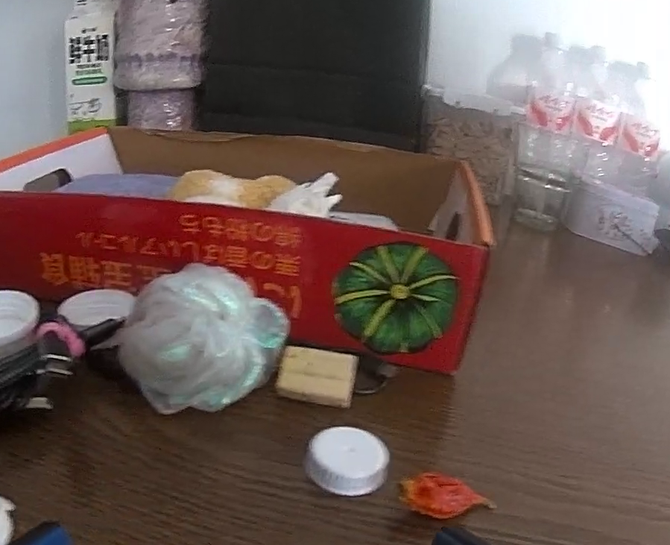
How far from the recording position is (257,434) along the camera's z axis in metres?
0.221

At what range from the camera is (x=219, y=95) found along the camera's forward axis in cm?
66.1

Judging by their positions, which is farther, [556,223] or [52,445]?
[556,223]

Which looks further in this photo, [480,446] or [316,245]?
[316,245]

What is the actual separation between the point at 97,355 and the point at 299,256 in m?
0.109

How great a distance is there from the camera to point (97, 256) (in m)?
0.285

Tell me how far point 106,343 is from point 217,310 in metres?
0.073

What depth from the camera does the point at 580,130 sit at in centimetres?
63.1

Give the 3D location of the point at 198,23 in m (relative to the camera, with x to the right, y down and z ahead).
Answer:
(-0.159, -0.330, 0.652)

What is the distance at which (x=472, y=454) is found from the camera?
0.227m

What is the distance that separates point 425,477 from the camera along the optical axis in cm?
18.8

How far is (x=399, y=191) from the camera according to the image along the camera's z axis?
1.568 ft

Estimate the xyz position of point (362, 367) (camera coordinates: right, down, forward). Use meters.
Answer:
(0.014, 0.046, 0.272)

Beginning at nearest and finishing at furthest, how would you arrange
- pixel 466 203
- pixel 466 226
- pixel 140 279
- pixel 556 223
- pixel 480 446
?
1. pixel 480 446
2. pixel 140 279
3. pixel 466 226
4. pixel 466 203
5. pixel 556 223

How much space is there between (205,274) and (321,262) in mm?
60

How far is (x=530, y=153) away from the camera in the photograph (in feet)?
2.036

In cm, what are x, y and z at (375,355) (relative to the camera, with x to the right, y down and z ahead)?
(2.1, 4.2, 28.2)

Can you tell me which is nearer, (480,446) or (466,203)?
(480,446)

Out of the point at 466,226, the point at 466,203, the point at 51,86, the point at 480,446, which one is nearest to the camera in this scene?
the point at 480,446

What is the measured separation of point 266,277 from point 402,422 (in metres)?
0.096

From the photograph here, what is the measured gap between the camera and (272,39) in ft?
2.054

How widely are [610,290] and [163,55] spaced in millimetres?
567

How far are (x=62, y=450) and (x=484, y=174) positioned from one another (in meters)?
0.555
